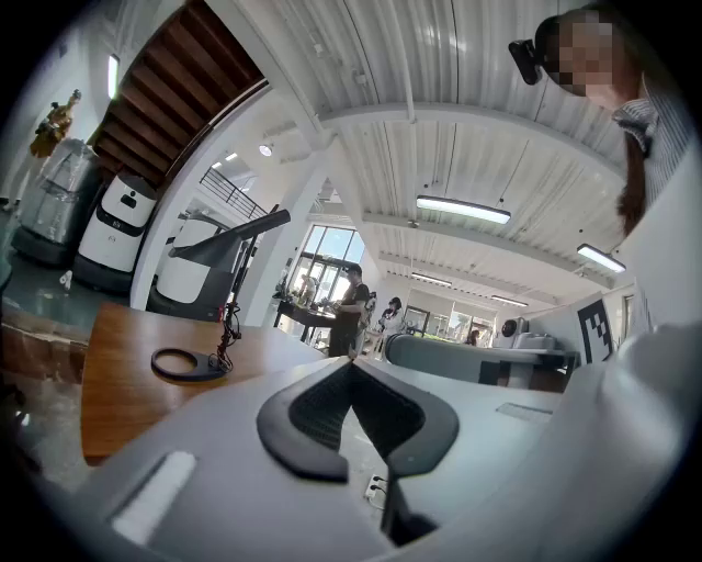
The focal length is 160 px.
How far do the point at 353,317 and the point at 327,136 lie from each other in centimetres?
222.8

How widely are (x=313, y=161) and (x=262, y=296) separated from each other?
5.087ft

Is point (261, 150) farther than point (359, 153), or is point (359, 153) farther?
point (261, 150)

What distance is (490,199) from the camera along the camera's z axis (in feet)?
5.59

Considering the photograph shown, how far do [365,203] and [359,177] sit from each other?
0.62m

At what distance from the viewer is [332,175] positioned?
6.444 feet

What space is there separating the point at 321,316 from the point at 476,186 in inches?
99.54

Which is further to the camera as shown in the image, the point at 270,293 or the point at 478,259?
the point at 478,259

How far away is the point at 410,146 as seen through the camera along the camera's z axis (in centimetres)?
153.6

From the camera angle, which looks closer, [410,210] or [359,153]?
[359,153]

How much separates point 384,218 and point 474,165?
5.742 feet

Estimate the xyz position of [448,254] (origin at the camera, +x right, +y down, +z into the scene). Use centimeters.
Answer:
(223.5, -55.8, 350.1)

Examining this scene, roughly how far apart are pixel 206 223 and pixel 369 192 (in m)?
2.32

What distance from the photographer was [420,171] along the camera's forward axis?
1823 millimetres

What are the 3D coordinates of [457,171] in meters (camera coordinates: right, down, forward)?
(1.279, -1.281, 1.588)

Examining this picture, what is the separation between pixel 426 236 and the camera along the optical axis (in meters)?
3.19

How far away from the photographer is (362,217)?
308.6cm

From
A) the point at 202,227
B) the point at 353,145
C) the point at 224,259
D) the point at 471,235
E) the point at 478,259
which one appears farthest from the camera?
the point at 478,259

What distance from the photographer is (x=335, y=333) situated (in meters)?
2.07

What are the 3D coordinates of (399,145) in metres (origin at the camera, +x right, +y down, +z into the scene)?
(0.557, -1.534, 1.572)

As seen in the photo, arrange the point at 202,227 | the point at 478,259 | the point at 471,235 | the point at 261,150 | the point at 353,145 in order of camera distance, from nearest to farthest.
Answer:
1. the point at 202,227
2. the point at 353,145
3. the point at 471,235
4. the point at 478,259
5. the point at 261,150

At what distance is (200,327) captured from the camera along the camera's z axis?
553mm

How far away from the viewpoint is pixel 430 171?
1.77 metres
